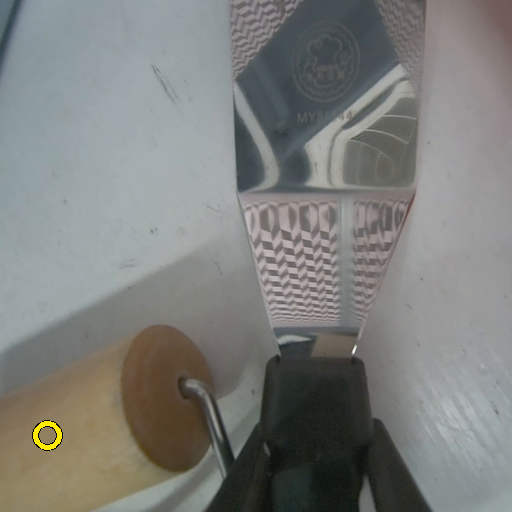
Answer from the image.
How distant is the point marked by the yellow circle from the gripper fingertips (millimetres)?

75 millimetres.

